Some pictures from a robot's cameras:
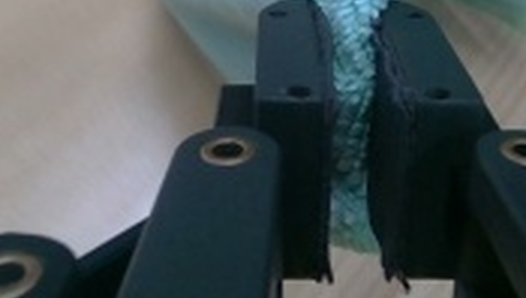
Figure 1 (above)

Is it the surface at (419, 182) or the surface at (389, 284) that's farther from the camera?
The surface at (389, 284)
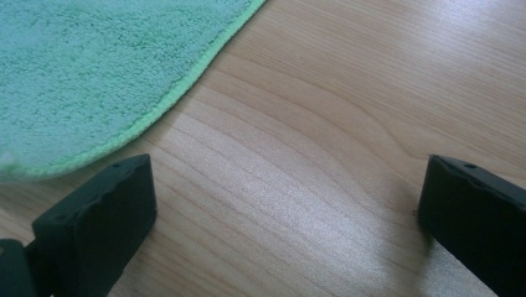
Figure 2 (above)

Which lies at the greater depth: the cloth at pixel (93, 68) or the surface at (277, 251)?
The cloth at pixel (93, 68)
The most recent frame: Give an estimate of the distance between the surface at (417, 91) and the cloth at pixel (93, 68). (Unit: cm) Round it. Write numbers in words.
Fifteen centimetres
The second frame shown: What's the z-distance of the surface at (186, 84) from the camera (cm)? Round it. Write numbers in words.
Twelve centimetres
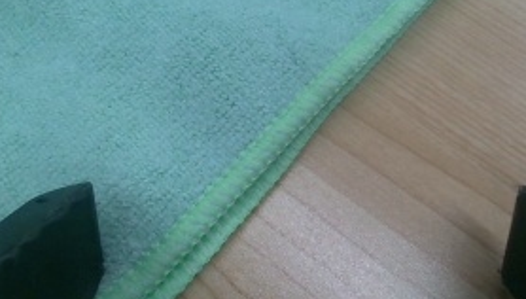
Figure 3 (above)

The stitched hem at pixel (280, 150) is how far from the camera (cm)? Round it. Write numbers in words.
Eleven centimetres
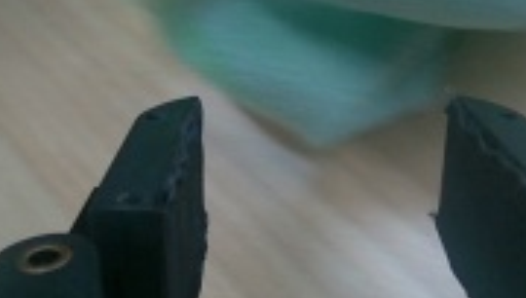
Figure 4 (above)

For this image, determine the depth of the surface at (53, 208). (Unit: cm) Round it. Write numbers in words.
Nineteen centimetres
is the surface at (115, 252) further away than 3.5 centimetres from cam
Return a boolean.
True
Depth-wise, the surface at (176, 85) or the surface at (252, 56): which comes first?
The surface at (252, 56)
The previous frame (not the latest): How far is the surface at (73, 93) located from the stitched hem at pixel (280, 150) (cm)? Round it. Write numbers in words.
Six centimetres
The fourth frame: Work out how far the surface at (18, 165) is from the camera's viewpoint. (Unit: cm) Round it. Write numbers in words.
Twenty centimetres
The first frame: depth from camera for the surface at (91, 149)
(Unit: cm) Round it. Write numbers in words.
Nineteen centimetres
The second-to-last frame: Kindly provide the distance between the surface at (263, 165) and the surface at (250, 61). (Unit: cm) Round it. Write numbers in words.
Three centimetres
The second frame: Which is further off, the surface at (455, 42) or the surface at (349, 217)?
The surface at (455, 42)
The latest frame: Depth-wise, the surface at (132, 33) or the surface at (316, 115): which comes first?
The surface at (316, 115)
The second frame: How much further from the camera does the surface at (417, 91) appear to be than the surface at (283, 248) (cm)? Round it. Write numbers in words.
Three centimetres
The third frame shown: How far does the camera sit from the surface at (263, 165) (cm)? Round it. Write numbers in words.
Ten centimetres
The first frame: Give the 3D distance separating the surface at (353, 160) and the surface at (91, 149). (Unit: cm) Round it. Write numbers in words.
Eleven centimetres
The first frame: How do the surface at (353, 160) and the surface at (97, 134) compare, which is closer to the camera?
The surface at (353, 160)
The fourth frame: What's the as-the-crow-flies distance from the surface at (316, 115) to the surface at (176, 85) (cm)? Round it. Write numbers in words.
Five centimetres
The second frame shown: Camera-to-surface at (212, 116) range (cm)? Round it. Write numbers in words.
Twelve centimetres
